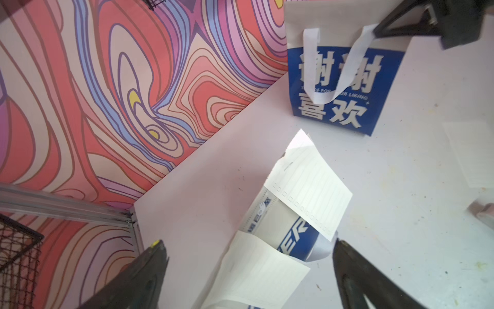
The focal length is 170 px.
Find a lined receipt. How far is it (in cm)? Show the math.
Position in the image: (302, 180)
Opposite edges: (294, 210), (329, 167)
Apparent span = √((329 − 294)² + (210 − 167)²) = 55 px
Real span ≈ 6.8 cm
Depth = focal length × real span / apparent span = 170 × 6.8 / 55 = 21.0 cm
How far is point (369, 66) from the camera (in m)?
0.302
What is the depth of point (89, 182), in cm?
44.9
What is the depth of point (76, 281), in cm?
36.8
